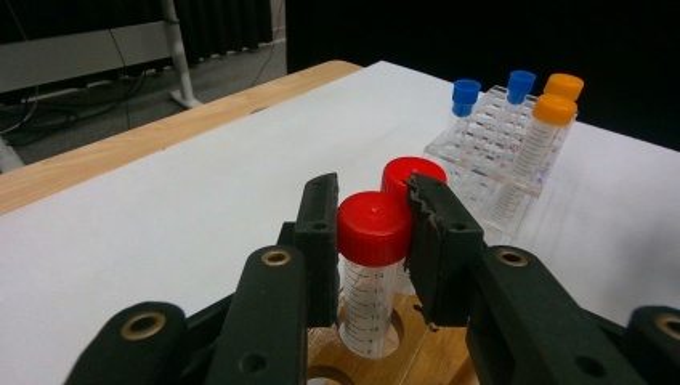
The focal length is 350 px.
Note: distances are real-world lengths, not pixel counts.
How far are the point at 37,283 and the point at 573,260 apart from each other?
0.376 m

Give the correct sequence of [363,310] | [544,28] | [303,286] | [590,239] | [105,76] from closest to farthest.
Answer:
[303,286], [363,310], [590,239], [544,28], [105,76]

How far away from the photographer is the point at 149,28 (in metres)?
1.484

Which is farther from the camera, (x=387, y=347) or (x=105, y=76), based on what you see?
(x=105, y=76)

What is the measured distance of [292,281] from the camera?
0.062m

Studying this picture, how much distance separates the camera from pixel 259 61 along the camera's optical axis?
90.83 inches

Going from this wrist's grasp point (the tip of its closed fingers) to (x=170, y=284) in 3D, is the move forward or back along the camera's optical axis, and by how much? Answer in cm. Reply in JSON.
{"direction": "forward", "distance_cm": 11.3}

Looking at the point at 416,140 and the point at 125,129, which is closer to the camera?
the point at 416,140

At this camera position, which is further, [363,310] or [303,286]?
[363,310]

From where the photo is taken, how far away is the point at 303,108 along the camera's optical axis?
0.440 meters

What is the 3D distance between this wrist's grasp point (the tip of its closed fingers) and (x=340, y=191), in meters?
0.202

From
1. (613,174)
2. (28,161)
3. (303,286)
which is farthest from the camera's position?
(28,161)

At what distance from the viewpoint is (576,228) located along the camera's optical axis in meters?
0.295

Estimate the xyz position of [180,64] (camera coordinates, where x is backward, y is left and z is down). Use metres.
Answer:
(-1.611, 0.742, -0.596)

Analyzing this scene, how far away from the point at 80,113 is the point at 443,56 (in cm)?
166.1

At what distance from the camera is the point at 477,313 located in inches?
2.83

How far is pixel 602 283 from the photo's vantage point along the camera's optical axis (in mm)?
251

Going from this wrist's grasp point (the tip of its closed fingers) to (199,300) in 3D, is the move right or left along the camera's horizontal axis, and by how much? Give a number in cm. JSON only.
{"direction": "left", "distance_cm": 9.8}

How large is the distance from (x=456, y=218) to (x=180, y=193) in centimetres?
27.5

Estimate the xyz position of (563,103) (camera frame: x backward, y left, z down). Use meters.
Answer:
(-0.197, -0.127, -0.051)

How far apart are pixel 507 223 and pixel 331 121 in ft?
0.788

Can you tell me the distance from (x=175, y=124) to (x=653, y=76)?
0.887m

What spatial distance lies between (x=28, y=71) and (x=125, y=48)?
347mm

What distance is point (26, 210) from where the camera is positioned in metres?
0.270

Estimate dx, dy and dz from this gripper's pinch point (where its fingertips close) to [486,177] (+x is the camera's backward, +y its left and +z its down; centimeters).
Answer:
(-11.4, -8.7, -1.8)

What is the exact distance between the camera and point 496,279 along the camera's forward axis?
0.064 metres

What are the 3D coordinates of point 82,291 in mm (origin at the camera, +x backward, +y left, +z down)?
(-218, 163, 62)
